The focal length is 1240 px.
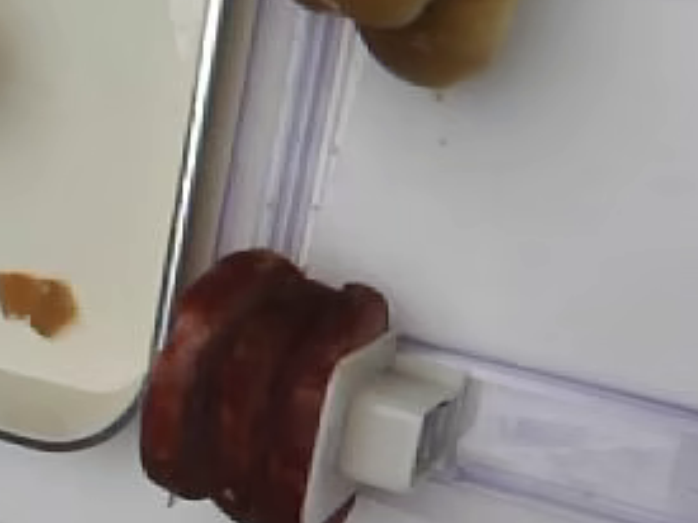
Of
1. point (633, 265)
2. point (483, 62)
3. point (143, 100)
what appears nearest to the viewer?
point (483, 62)

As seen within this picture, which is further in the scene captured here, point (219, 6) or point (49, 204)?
point (49, 204)

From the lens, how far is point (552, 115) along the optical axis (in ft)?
0.980

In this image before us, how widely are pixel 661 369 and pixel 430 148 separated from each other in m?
0.078

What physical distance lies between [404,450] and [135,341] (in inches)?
3.79

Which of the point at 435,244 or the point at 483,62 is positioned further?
the point at 435,244

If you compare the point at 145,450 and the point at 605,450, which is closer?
the point at 145,450

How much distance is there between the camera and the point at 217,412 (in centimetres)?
27.0

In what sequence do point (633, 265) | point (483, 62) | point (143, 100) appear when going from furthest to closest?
point (143, 100), point (633, 265), point (483, 62)

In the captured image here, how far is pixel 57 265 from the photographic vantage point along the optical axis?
33.7 centimetres

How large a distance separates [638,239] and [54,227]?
6.07 inches

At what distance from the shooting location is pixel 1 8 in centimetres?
33.5

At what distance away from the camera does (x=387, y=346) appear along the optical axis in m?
0.292

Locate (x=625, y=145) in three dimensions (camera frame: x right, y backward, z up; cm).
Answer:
(6.6, -29.4, 2.7)

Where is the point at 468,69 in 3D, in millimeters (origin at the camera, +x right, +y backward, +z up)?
(25, -257, 40)

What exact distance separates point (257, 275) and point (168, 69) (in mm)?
75

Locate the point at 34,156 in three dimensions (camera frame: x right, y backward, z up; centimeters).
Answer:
(-8.5, -33.6, 2.8)

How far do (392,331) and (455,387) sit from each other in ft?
0.069

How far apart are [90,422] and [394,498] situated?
8.1cm

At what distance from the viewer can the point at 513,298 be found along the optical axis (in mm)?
304

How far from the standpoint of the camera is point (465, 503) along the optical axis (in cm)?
31.2

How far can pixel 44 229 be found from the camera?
33.7 centimetres

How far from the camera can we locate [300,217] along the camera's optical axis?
0.318 m
